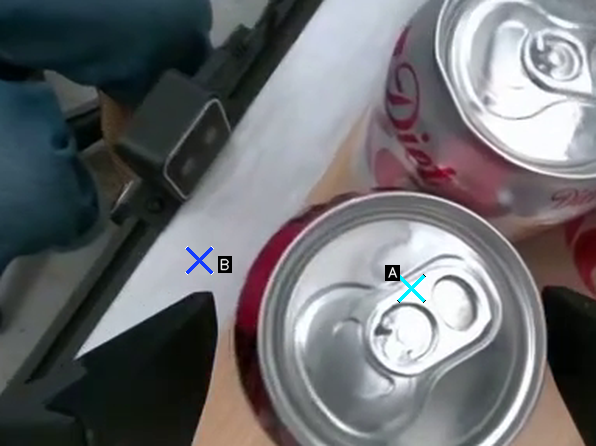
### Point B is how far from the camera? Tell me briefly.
Estimated at 0.261 meters.

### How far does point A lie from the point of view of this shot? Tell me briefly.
Looks like 0.091 meters.

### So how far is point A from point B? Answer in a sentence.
It comes to 0.184 meters.

